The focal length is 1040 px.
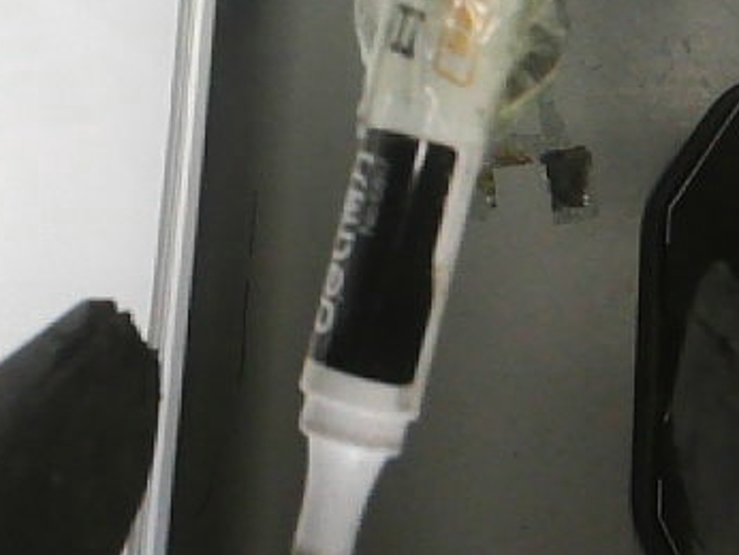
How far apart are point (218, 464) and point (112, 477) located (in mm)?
1033

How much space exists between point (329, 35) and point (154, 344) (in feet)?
2.451

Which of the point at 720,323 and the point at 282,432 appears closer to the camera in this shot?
the point at 720,323

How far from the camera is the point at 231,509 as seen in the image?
1120 millimetres

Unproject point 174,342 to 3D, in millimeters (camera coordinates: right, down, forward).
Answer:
(-81, 26, 447)

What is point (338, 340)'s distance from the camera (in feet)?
0.402

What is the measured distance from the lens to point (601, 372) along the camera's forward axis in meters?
1.061

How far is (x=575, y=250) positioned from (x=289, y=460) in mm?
363

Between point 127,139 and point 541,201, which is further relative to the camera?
point 541,201

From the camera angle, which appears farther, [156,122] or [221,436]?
[221,436]

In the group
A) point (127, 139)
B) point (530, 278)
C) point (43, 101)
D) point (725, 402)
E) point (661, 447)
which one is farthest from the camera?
point (530, 278)

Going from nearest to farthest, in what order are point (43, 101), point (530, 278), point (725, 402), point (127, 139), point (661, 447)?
point (725, 402)
point (43, 101)
point (127, 139)
point (661, 447)
point (530, 278)

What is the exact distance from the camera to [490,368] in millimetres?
1082

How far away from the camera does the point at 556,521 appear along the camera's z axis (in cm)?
106.2

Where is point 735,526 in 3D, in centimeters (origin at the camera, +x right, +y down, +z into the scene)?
(3.5, 2.4, 10.4)

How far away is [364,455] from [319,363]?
0.011m

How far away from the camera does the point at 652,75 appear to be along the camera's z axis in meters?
1.062

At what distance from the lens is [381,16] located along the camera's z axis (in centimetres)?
13.1

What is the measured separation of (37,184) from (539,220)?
0.743 meters

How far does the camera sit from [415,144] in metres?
0.122

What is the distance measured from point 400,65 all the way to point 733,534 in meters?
0.062

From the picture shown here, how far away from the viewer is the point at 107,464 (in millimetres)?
110

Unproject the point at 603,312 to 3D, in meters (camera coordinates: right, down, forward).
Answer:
(0.236, 0.035, 1.063)
